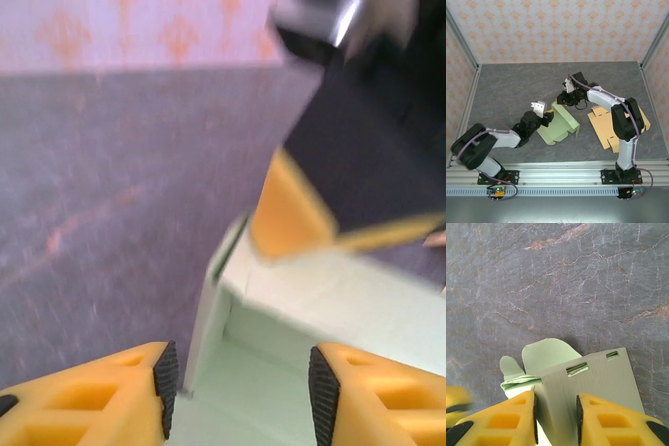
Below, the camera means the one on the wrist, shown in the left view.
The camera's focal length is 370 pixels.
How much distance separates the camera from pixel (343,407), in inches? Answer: 2.7 in
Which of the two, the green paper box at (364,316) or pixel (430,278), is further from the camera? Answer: Pixel (430,278)
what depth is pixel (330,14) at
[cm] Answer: 14.8 cm
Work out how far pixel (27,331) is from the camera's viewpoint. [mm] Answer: 207 mm
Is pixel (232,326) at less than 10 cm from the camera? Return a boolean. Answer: False
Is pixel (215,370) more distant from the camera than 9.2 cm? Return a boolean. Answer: True
